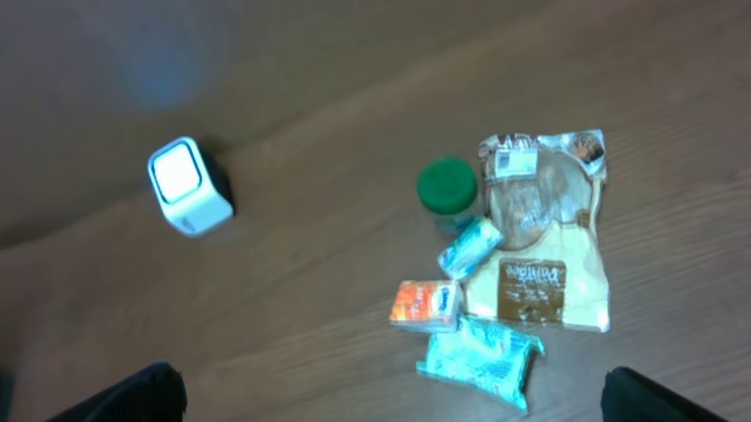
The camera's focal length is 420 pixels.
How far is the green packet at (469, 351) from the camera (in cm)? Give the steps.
True span ≈ 10.6 cm
Opposite edges: (431, 337), (526, 373)
Span in the image = sqrt((526 - 431)^2 + (373 - 337)^2) = 102 px
Distance = focal length * true span / span in the image = 420 * 10.6 / 102 = 43.6 cm
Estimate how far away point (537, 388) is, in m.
0.423
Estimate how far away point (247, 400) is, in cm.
52.3
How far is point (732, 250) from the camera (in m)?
0.417
